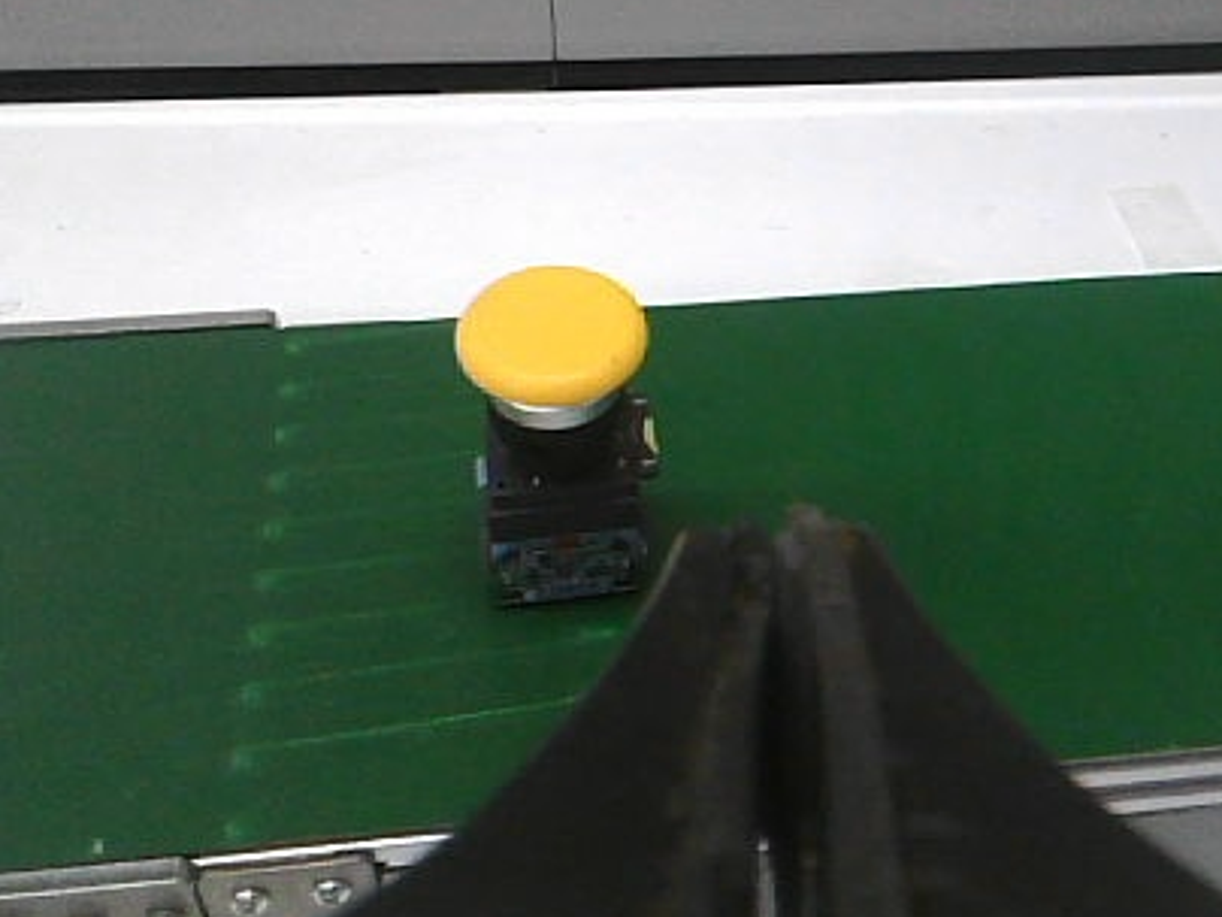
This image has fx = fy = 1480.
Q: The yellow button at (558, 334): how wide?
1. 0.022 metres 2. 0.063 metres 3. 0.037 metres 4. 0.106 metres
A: 3.
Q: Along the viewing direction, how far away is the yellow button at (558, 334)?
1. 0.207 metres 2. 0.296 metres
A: 2.
